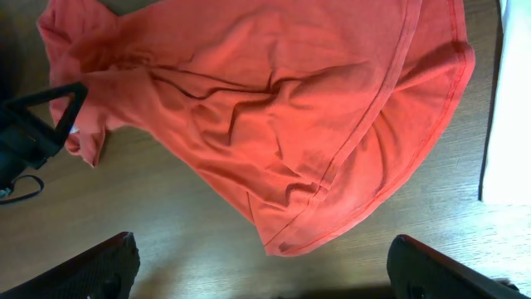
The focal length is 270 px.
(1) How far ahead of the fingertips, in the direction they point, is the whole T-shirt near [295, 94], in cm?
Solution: About 27.7 cm along the axis.
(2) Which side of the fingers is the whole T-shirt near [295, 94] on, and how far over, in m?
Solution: 0.040 m right, roughly.
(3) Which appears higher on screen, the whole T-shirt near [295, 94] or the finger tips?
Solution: In the picture, the whole T-shirt near [295, 94] appears higher than the finger tips.
